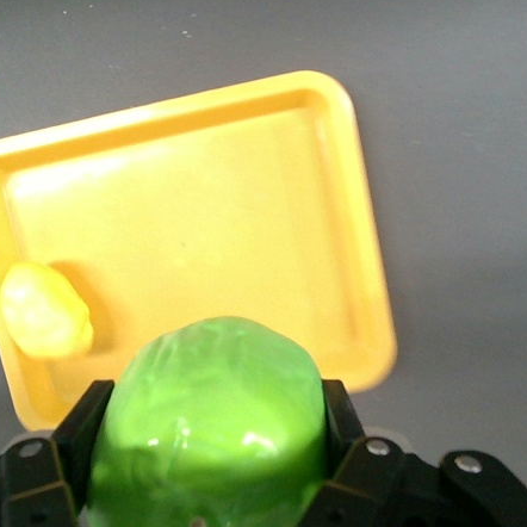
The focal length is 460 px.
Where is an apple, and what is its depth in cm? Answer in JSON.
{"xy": [206, 427], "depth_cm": 10.2}
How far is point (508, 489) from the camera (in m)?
0.095
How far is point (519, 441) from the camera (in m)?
0.408
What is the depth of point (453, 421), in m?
0.408
